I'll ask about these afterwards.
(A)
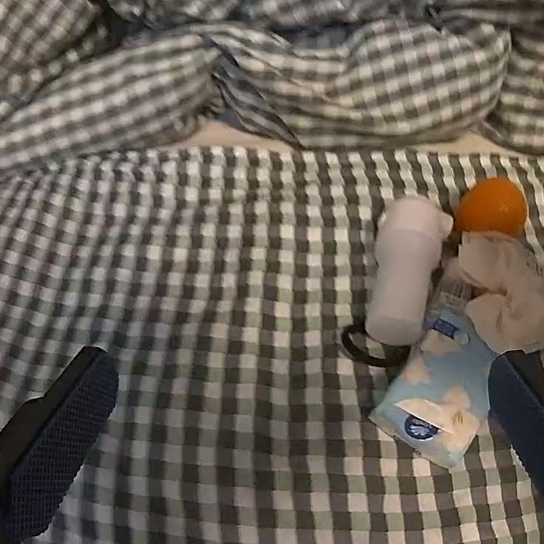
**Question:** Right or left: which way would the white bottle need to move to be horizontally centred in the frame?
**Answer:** left

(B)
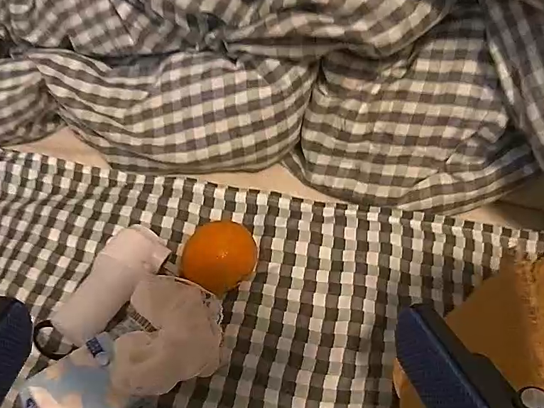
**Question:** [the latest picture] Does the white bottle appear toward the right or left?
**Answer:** left

